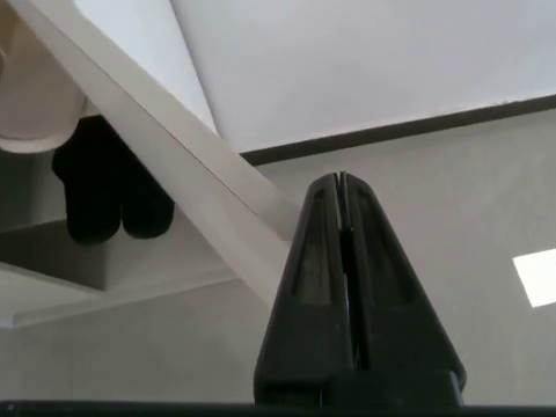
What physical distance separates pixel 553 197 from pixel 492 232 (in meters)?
0.207

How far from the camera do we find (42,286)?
2.198 ft

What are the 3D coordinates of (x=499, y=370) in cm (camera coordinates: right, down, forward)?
(52.0, 38.0, 83.8)

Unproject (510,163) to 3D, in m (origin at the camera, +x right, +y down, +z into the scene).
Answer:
(0.660, -0.127, 1.014)

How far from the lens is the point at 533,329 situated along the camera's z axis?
0.863 metres

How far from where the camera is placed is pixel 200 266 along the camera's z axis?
0.830 meters

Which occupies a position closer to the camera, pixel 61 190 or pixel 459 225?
pixel 61 190

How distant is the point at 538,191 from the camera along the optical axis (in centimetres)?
97.8

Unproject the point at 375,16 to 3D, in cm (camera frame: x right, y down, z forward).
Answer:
(15.7, -30.6, 58.8)

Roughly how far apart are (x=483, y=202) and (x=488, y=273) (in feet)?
0.649

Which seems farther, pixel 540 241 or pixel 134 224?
pixel 540 241

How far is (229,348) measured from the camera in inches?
36.11

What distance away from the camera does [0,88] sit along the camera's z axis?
1.325 feet

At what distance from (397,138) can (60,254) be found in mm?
883

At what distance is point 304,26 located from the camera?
22.84 inches

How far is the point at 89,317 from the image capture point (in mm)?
961

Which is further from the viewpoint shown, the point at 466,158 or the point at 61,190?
the point at 466,158

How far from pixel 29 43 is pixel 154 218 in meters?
0.283

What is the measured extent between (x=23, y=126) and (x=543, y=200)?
1.134 m

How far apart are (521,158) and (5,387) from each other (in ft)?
4.733

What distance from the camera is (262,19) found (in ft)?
1.828
